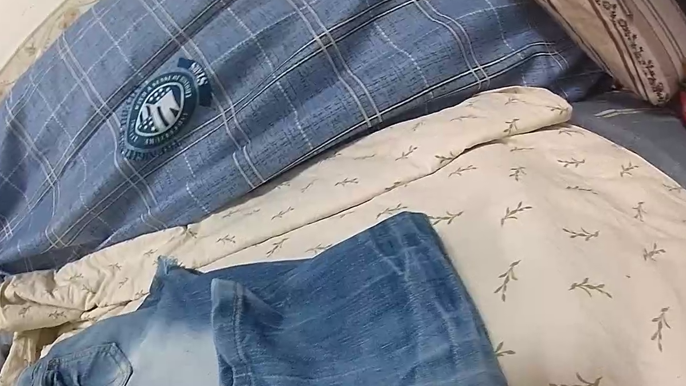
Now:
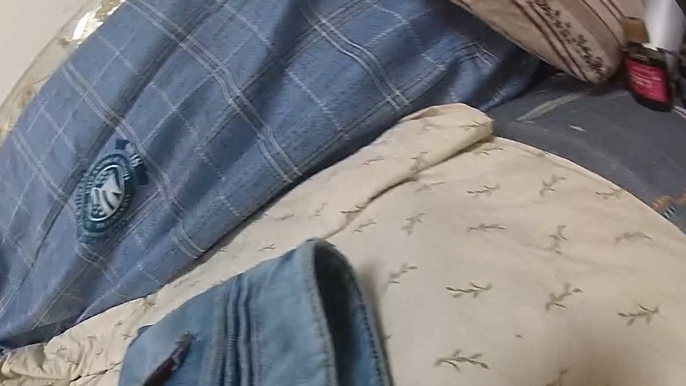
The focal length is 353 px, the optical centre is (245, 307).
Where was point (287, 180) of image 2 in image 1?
[367, 124]
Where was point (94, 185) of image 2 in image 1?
[145, 101]
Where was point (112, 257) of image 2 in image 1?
[153, 179]
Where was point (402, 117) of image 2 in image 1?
[482, 91]
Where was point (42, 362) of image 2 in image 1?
[52, 289]
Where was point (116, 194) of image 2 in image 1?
[174, 111]
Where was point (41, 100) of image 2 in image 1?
[98, 11]
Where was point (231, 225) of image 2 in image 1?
[301, 157]
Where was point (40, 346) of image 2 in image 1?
[50, 273]
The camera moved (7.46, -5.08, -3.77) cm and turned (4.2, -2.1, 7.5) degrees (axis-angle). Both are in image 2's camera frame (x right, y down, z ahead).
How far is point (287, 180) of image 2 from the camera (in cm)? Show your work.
Same point in image 1: (367, 124)
Lens distortion: too large to triangulate
Depth ≈ 38.6 cm
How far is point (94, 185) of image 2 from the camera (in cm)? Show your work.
Same point in image 1: (145, 101)
Lens distortion: too large to triangulate
Depth ≈ 48.9 cm
